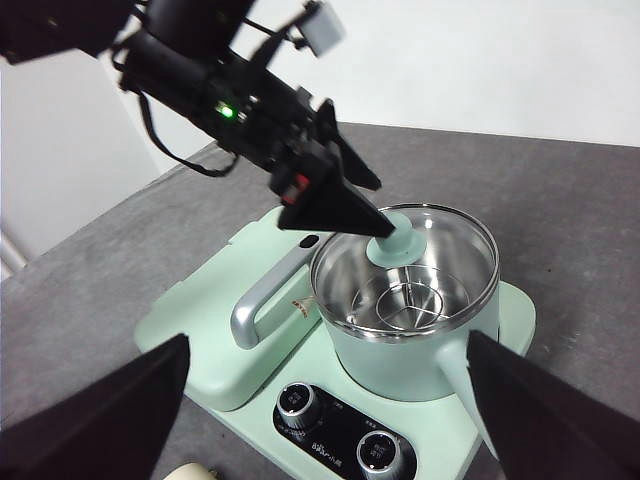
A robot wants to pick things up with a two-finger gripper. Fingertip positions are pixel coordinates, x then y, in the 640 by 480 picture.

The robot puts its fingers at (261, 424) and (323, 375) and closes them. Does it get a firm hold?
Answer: No

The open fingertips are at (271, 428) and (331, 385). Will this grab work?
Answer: No

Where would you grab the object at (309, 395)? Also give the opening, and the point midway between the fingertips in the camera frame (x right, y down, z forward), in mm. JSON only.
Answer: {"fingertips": [[294, 377], [306, 445]], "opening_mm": 66, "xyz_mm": [-24, 146, 389]}

